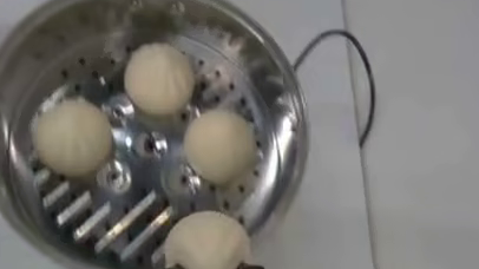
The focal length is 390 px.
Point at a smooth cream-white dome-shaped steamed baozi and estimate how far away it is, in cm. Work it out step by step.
Location: (72, 136)
Edge pixels: (41, 158), (108, 119)
Apparent size = sqrt((108 - 41)**2 + (158 - 119)**2) = 78 px
Physical size ~ 7.4 cm
Depth = focal length * physical size / apparent size = 390 * 7.4 / 78 = 37.0 cm
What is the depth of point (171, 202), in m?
0.40
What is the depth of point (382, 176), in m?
0.60
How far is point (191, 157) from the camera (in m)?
0.40
